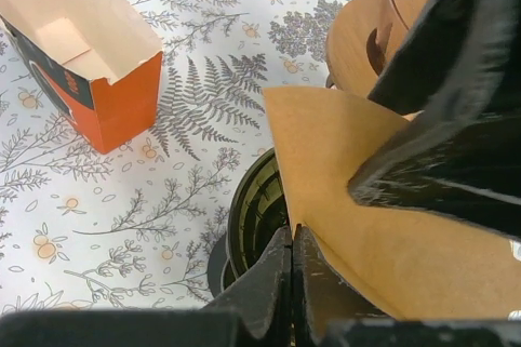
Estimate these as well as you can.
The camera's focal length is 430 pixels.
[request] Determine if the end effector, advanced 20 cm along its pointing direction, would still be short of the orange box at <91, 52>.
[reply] Yep
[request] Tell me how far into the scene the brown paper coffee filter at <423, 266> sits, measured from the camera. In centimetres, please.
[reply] 16.8
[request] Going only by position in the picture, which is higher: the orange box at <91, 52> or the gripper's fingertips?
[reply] The orange box at <91, 52>
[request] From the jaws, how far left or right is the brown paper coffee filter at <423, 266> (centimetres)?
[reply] 5.2 right
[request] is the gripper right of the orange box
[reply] Yep
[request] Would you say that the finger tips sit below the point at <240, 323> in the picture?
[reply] Nope
